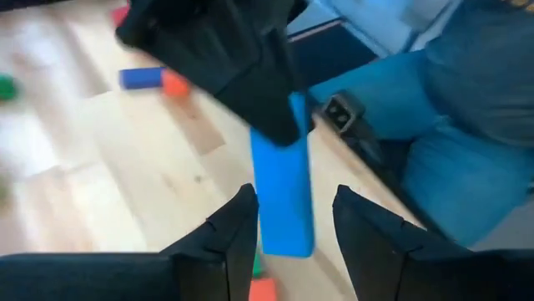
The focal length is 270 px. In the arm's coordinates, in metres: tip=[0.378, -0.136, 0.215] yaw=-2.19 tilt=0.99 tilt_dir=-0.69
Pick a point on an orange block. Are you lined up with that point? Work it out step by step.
Orange block: at (262, 285)
Going straight down, the gripper lands at: (288, 217)
Error right in the picture ≈ 0.001 m
Error up in the picture ≈ 0.002 m
Picture right, in the arm's axes = (cos(yaw), sin(yaw)) = (cos(-2.19), sin(-2.19)) = (-0.580, -0.814)
Picture up, in the arm's axes = (-sin(yaw), cos(yaw)) = (0.814, -0.580)
Move = error right × picture right + error up × picture up = 0.001 × (-0.580, -0.814) + 0.002 × (0.814, -0.580) = (0.001, -0.002) m
Goal = tip + move = (0.378, -0.136) + (0.001, -0.002) = (0.379, -0.138) m
Length of the move = √(0.001² + (-0.002)²) = 0.002 m
Lined up (within 0.02 m)? 0.002 < 0.02, so yes
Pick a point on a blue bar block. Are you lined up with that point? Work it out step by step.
Blue bar block: at (280, 162)
Going straight down, the gripper lands at: (288, 217)
Error right in the picture ≈ -0.005 m
Error up in the picture ≈ 0.020 m
Picture right, in the arm's axes = (cos(yaw), sin(yaw)) = (cos(-2.19), sin(-2.19)) = (-0.580, -0.814)
Picture up, in the arm's axes = (-sin(yaw), cos(yaw)) = (0.814, -0.580)
Move = error right × picture right + error up × picture up = -0.005 × (-0.580, -0.814) + 0.020 × (0.814, -0.580) = (0.019, -0.008) m
Goal = tip + move = (0.378, -0.136) + (0.019, -0.008) = (0.397, -0.144) m
Length of the move = √(0.019² + (-0.008)²) = 0.021 m
Lined up (within 0.02 m)? 0.021 ≥ 0.02, so no
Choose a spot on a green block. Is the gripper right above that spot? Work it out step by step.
Green block: at (8, 86)
Going straight down, the gripper lands at: (288, 217)
Error right in the picture ≈ -0.310 m
Error up in the picture ≈ 0.205 m
Picture right, in the arm's axes = (cos(yaw), sin(yaw)) = (cos(-2.19), sin(-2.19)) = (-0.580, -0.814)
Picture up, in the arm's axes = (-sin(yaw), cos(yaw)) = (0.814, -0.580)
Move = error right × picture right + error up × picture up = -0.310 × (-0.580, -0.814) + 0.205 × (0.814, -0.580) = (0.347, 0.133) m
Goal = tip + move = (0.378, -0.136) + (0.347, 0.133) = (0.725, -0.003) m
Length of the move = √(0.347² + 0.133²) = 0.372 m
Lined up (within 0.02 m)? 0.372 ≥ 0.02, so no
